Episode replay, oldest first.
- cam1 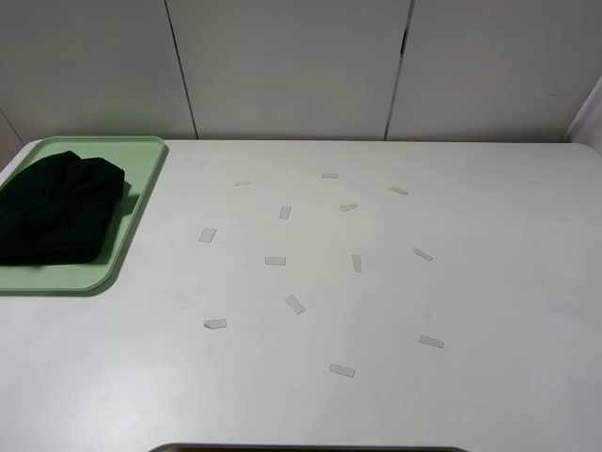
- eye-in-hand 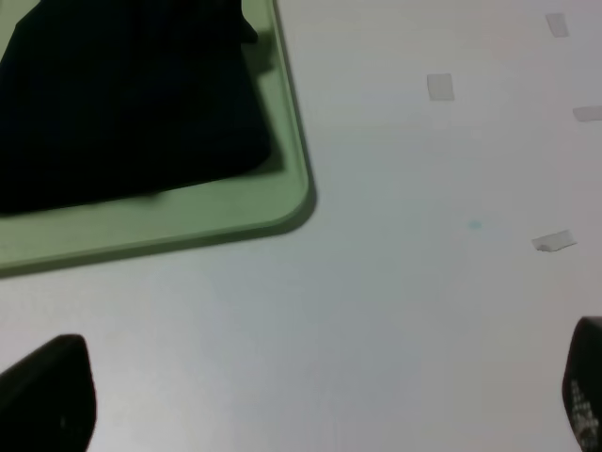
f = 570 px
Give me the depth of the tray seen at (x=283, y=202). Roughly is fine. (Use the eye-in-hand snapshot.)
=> 42 centimetres
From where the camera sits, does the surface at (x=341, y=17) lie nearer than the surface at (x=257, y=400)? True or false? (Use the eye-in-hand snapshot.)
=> False
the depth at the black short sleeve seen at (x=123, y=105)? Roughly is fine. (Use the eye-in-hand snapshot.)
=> 41 centimetres
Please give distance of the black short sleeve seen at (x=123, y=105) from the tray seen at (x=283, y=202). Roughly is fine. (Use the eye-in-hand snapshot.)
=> 13 centimetres
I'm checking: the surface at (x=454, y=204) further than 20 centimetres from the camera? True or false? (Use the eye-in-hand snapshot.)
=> True
